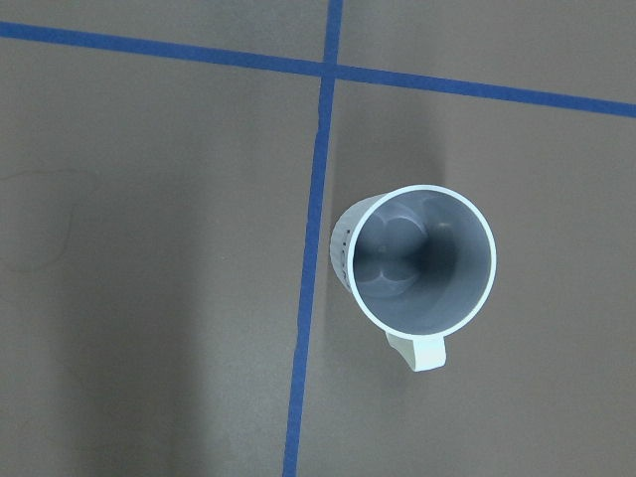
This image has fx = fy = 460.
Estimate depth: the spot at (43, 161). 30.9 centimetres
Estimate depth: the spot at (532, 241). 35.1 centimetres
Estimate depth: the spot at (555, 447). 36.2 centimetres
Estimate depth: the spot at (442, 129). 33.9 centimetres
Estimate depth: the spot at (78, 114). 31.0 centimetres
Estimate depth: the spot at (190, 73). 31.7 centimetres
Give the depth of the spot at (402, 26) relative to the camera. 33.1 centimetres
